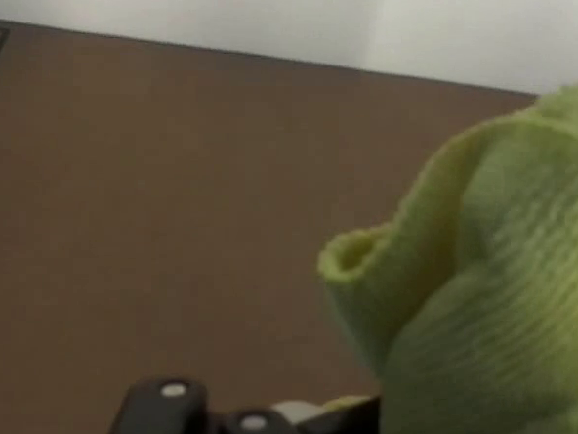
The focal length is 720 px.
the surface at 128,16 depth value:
419 millimetres.
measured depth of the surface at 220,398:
255 millimetres.
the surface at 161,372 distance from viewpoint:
258 millimetres.
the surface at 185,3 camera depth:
414 millimetres.
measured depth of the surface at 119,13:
418 millimetres.
